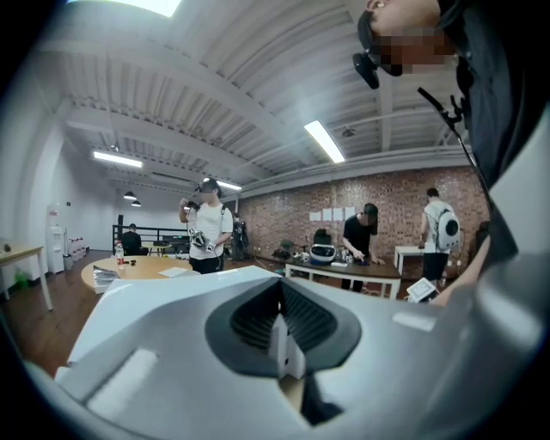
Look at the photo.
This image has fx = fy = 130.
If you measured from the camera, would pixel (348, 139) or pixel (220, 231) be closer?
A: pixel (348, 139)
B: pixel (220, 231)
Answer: B
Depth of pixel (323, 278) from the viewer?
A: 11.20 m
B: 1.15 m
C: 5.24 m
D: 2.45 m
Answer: D
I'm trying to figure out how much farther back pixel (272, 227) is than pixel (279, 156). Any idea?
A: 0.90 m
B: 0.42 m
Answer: A
